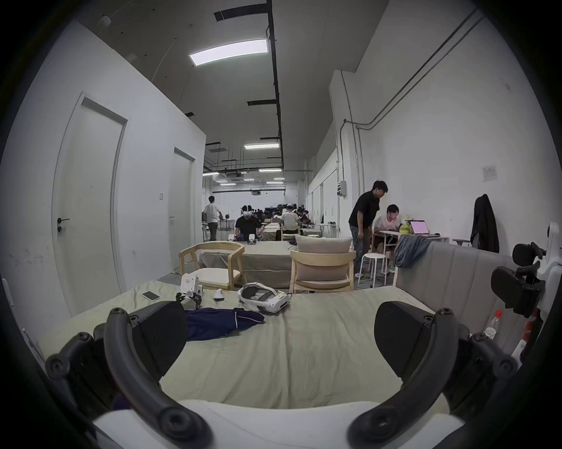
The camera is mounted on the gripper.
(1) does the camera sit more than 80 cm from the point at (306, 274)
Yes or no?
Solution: yes
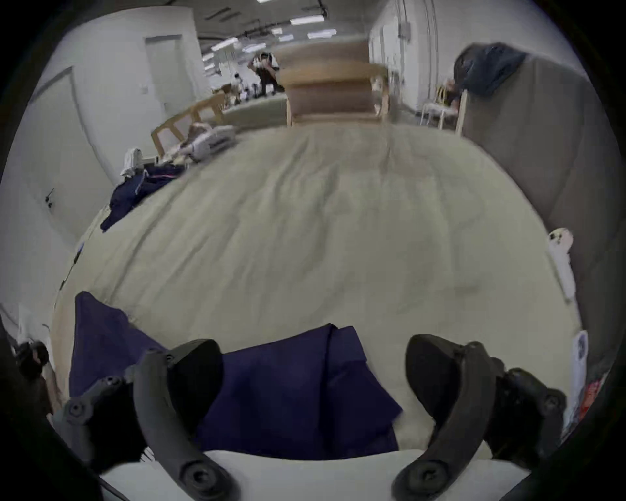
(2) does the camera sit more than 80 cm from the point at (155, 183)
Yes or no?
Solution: no
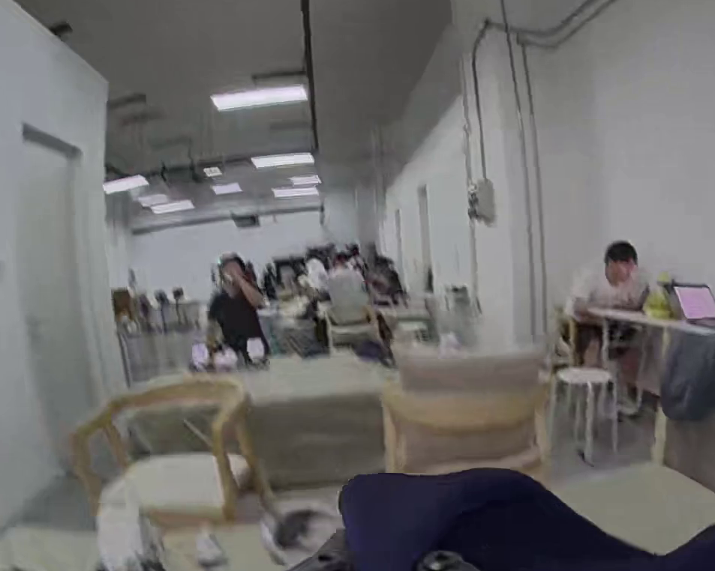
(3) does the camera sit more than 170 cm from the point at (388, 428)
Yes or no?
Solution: no
